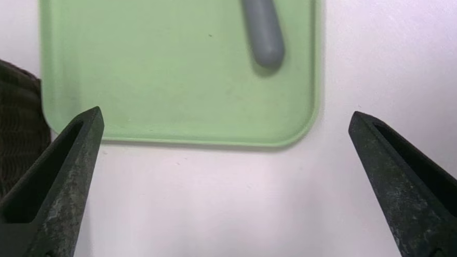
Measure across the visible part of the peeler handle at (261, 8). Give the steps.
Real size ≈ 2.2 cm
Edges: (244, 13), (274, 6)
Size in the image = √((274 - 244)² + (13 - 6)²) = 31 px
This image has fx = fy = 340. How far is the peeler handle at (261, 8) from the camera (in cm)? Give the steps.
Distance = focal length × real size / size in the image = 340 × 2.2 / 31 = 24.1 cm
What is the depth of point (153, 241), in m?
0.320
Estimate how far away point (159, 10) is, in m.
0.295
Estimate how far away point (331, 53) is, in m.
0.243
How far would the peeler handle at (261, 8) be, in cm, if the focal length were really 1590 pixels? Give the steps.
Distance = focal length × real size / size in the image = 1590 × 2.2 / 31 = 112.8 cm
